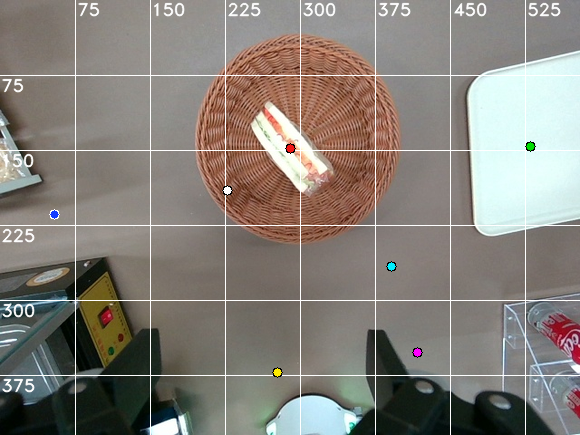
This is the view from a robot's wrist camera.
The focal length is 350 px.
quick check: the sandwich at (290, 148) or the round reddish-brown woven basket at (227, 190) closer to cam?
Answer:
sandwich
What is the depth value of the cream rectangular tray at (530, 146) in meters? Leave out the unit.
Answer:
0.557
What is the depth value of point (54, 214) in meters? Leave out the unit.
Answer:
0.595
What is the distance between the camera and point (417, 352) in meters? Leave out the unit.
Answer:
0.683
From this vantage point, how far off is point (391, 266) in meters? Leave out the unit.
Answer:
0.625
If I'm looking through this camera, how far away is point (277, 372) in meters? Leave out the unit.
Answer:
0.698
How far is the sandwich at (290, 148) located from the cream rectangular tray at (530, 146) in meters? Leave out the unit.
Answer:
0.395
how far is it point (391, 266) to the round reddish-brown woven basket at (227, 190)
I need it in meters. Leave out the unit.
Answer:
0.316
